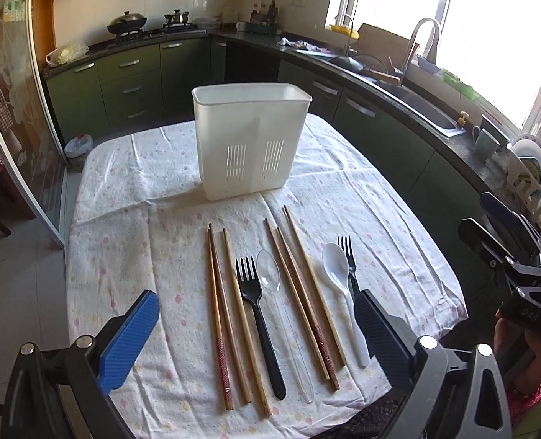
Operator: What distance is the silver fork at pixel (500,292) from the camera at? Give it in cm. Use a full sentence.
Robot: I don't see a silver fork.
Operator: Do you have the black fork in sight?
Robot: Yes.
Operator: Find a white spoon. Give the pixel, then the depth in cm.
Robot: (342,283), 30 cm
